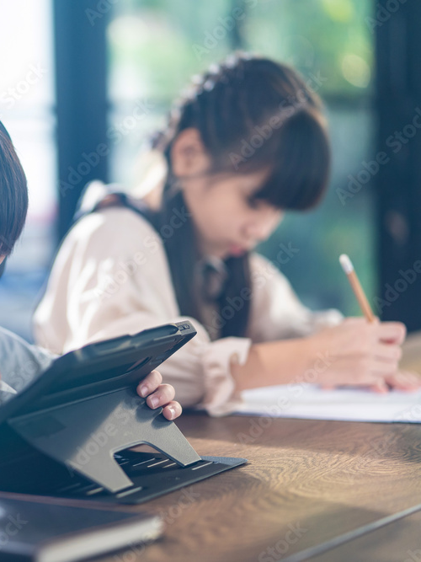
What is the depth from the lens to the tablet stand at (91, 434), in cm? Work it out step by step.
Edges: (8, 422), (199, 459)
Physical size across the view ~ 14.8 cm
Size in pixels = sqrt((199 - 8)**2 + (459 - 422)**2) = 195 px
Focal length ~ 2000 px
Depth = focal length * physical size / size in pixels = 2000 * 14.8 / 195 = 151.8 cm
